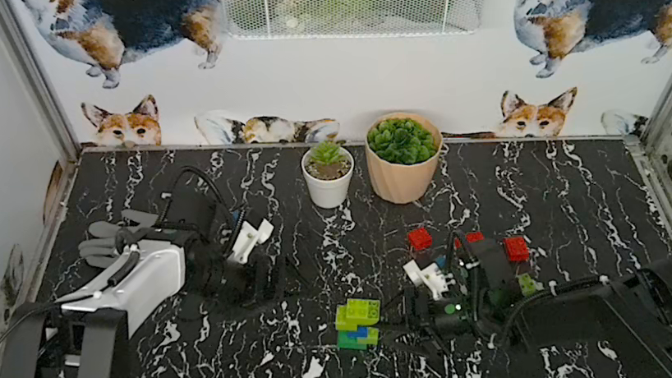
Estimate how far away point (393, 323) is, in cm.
86.9
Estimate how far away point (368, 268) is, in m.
1.06
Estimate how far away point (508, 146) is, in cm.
124.5
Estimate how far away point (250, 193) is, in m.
1.17
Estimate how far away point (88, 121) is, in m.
1.23
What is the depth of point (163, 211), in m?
1.15
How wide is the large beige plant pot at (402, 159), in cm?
13.1
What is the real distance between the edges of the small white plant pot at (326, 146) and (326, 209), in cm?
12.4
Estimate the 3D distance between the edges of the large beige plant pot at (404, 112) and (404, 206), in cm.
17.2
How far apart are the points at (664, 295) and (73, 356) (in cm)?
55.3
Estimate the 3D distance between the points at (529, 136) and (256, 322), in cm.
69.4
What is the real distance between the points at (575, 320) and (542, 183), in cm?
57.4
